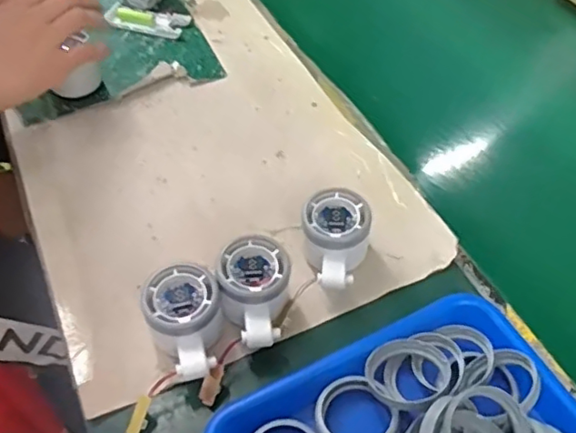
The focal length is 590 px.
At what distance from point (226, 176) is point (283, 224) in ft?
0.255

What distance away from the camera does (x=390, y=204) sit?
0.539 metres

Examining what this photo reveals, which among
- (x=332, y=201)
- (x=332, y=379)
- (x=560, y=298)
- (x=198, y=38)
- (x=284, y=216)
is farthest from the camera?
(x=198, y=38)

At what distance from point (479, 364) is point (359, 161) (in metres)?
0.226

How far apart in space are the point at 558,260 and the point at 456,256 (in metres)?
0.210

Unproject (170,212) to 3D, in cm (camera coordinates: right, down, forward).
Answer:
(-10.9, -0.4, 54.2)

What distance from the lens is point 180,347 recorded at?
1.381 feet

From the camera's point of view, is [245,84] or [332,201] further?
[245,84]

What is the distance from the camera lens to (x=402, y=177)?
0.564 meters

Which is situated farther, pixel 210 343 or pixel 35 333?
pixel 35 333

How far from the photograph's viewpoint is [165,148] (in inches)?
23.12

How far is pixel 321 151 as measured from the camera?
58.9cm

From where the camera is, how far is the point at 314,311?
475mm

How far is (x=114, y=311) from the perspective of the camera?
482 millimetres

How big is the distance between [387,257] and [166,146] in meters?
0.247

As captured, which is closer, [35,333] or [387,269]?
[387,269]

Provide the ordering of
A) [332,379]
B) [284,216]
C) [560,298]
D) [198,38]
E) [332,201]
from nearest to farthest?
[332,379]
[332,201]
[284,216]
[560,298]
[198,38]

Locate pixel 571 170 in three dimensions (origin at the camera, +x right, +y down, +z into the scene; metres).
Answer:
(0.333, -0.054, 0.691)

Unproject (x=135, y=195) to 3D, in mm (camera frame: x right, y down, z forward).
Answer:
(-143, -20, 553)

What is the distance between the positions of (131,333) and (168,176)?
0.551 ft

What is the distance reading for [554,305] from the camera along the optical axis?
0.644 metres

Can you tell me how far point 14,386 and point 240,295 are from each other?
2.260 ft

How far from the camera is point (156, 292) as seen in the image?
431mm
